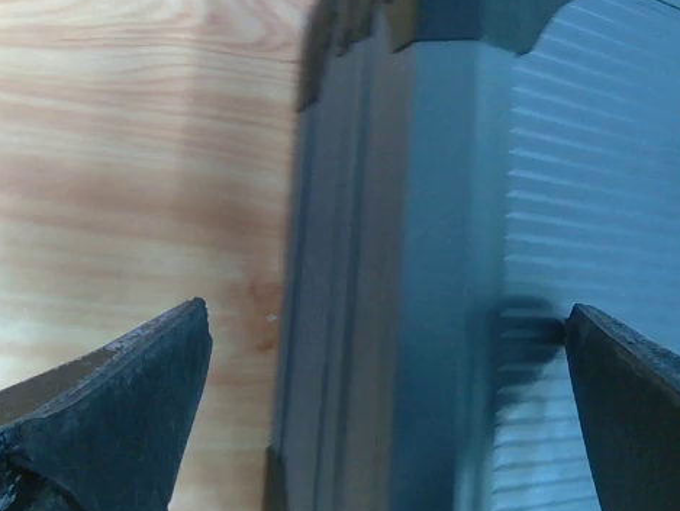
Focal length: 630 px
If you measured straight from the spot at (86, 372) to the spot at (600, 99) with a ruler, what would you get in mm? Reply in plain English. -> Going straight from the spot at (86, 372) to the spot at (600, 99) covers 130 mm.
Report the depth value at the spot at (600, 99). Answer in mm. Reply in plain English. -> The camera is separated from the spot at (600, 99) by 153 mm.
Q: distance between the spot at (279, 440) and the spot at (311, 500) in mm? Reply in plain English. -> The distance of the spot at (279, 440) from the spot at (311, 500) is about 38 mm.
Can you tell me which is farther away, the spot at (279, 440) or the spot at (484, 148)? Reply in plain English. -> Measured from the camera, the farther of the spot at (279, 440) and the spot at (484, 148) is the spot at (279, 440).
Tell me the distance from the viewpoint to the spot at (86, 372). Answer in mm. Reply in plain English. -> The camera is separated from the spot at (86, 372) by 103 mm.
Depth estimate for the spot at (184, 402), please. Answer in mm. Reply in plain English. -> The camera depth at the spot at (184, 402) is 135 mm.
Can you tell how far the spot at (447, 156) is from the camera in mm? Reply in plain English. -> The range from the camera to the spot at (447, 156) is 136 mm.
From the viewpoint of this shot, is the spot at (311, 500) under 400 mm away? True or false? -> true
